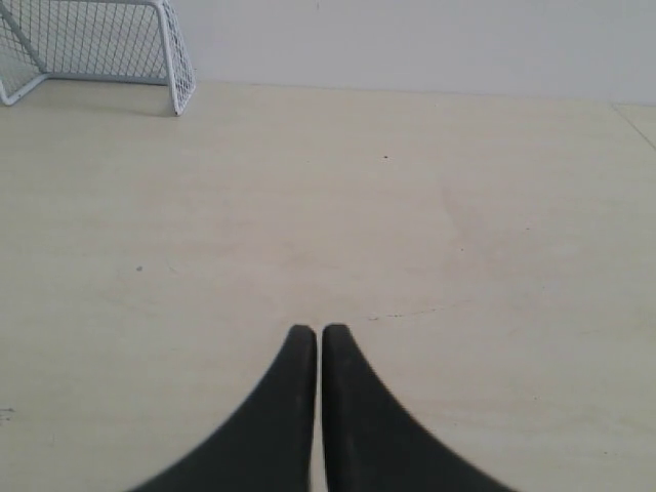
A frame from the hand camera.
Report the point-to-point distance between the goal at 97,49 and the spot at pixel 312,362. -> 63.2 centimetres.
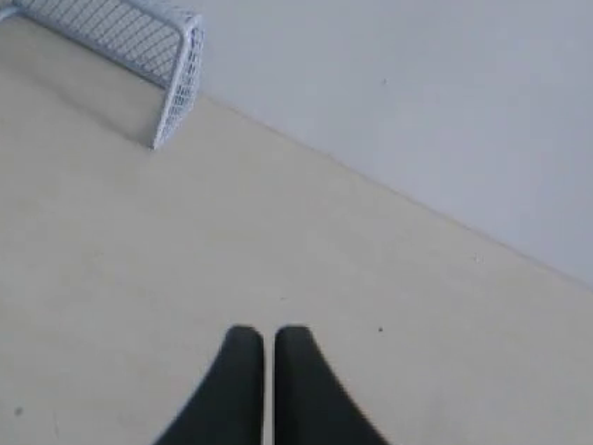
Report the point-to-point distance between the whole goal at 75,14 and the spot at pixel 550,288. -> 50.6 centimetres.
